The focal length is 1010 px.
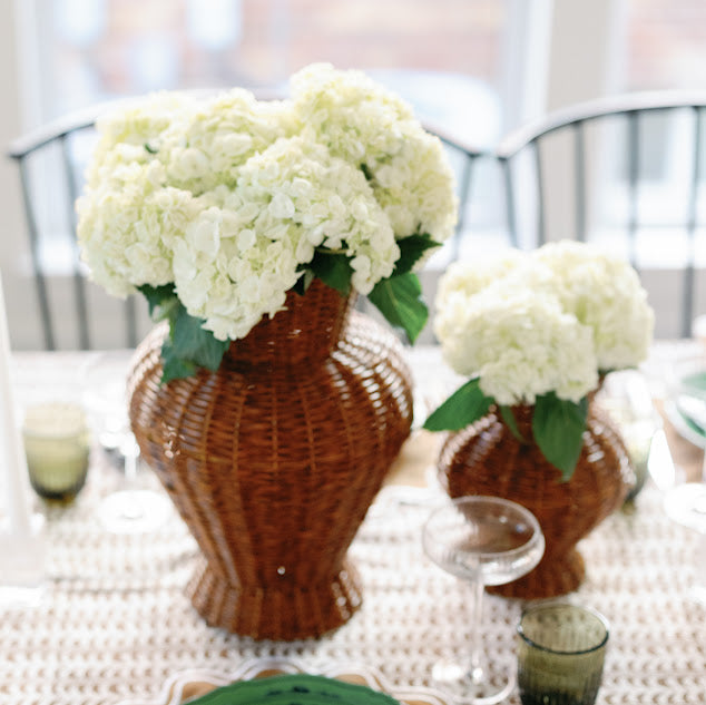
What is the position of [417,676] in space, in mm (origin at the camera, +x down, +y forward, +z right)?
(298, 925, 59)

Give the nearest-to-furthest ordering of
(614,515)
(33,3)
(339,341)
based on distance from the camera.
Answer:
(339,341), (614,515), (33,3)

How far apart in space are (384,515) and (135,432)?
1.12ft

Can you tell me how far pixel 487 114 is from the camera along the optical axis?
254 cm

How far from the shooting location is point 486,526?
943 mm

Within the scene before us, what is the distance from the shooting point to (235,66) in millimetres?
2463

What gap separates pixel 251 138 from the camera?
79 centimetres

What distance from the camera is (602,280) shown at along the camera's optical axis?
36.6 inches

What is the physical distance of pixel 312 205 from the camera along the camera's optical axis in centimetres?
76

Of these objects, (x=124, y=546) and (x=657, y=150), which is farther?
(x=657, y=150)

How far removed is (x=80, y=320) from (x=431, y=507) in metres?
0.82

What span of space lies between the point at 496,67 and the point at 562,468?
1.77m

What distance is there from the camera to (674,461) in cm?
123

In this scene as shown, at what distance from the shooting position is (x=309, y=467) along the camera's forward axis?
0.88 metres

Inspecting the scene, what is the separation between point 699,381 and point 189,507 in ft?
2.22

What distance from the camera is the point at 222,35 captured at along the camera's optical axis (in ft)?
7.95

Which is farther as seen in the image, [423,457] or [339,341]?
[423,457]

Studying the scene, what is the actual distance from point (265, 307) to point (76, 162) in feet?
6.36

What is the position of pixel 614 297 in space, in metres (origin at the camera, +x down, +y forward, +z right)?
(-0.05, 0.93, 0.24)

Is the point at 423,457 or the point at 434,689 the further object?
the point at 423,457

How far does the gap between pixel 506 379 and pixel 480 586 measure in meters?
0.19

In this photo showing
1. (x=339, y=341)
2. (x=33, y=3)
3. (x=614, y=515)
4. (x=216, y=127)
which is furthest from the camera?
(x=33, y=3)

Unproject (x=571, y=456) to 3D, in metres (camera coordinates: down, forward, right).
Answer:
(0.09, 0.92, 0.20)
